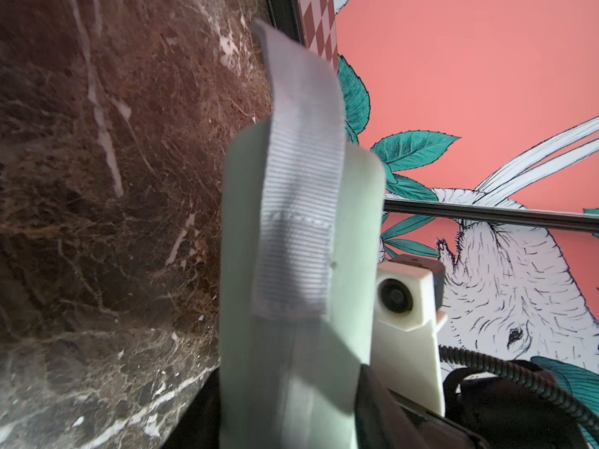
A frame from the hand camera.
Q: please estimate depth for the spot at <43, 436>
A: The spot at <43, 436> sits about 4.6 in away.
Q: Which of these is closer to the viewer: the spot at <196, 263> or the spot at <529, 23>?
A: The spot at <196, 263>, I think.
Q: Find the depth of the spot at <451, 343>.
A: That's 30.9 in.
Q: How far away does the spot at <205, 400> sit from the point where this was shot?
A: Approximately 2.9 in.
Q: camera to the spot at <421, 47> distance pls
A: 19.3 in or so.
